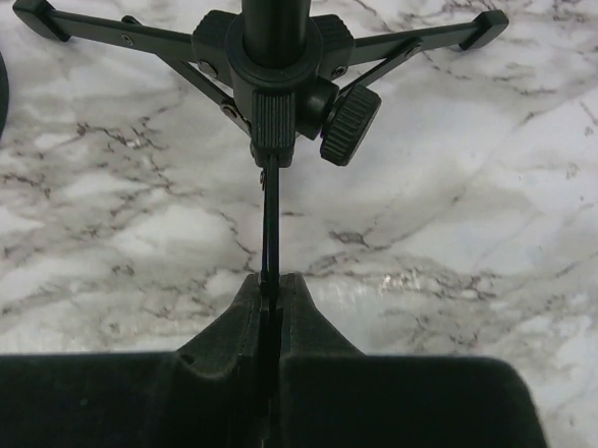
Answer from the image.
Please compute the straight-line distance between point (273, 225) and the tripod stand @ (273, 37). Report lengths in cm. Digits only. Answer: 5.1
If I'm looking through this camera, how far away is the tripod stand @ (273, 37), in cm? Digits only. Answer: 9.7
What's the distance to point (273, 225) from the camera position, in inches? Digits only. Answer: 4.7
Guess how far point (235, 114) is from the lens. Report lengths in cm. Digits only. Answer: 14.2
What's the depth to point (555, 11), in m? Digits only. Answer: 0.191
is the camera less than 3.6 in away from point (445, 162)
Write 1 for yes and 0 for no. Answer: 0
